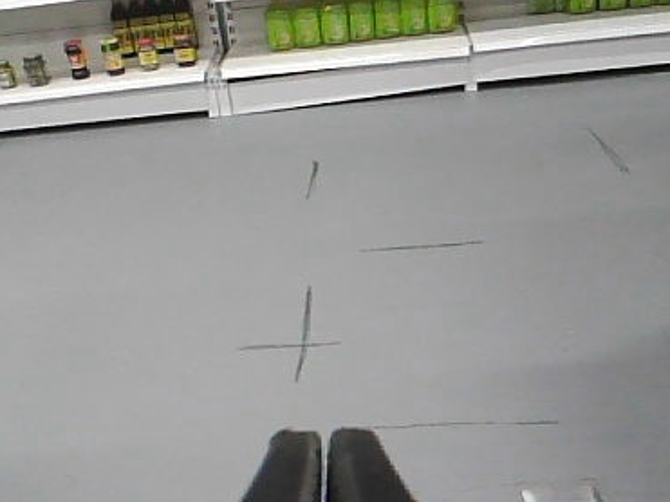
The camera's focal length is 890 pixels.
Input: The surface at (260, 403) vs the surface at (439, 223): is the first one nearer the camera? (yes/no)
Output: yes
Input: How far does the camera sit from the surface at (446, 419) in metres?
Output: 1.6
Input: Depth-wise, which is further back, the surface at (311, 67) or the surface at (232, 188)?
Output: surface at (311, 67)
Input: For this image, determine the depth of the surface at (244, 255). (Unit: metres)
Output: 2.3
